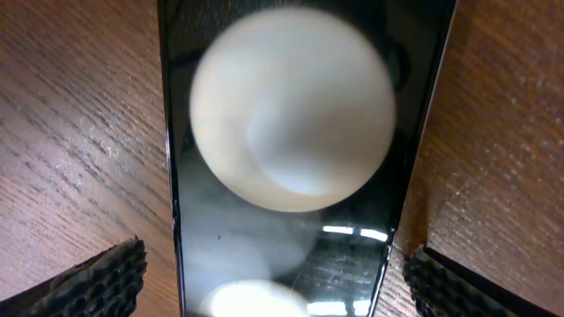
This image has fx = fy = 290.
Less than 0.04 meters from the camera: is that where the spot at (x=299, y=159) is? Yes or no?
No.
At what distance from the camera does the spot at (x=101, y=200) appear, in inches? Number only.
4.2
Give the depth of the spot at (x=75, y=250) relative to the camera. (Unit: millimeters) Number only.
118
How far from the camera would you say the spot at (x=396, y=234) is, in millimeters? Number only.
94
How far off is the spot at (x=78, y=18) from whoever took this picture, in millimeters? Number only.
85
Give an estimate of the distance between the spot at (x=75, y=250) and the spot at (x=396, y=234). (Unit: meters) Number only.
0.126
